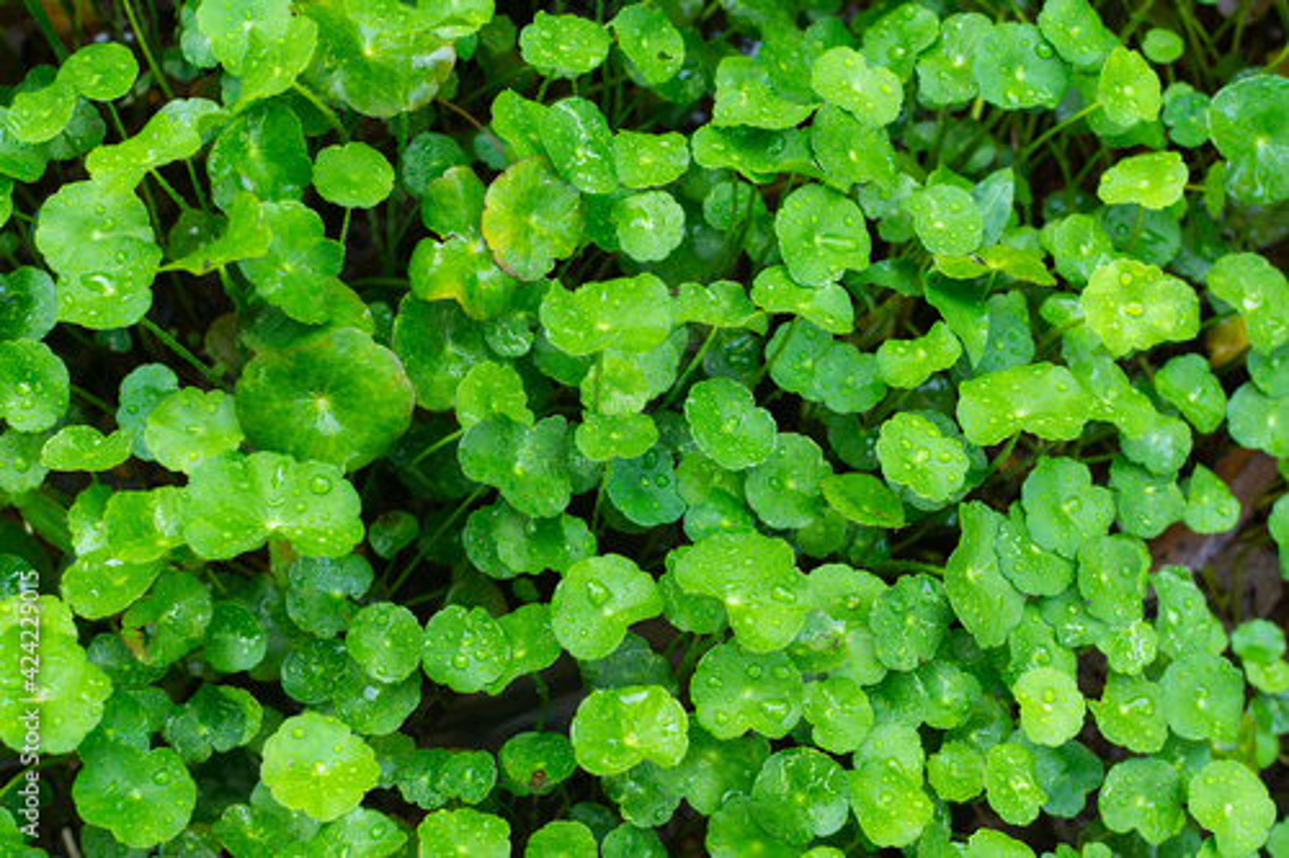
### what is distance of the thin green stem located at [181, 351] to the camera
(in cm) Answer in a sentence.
In camera coordinates, the thin green stem located at [181, 351] has a depth of 30 centimeters.

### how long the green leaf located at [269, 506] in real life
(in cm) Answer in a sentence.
Lengthwise, the green leaf located at [269, 506] comes in at around 3 centimeters.

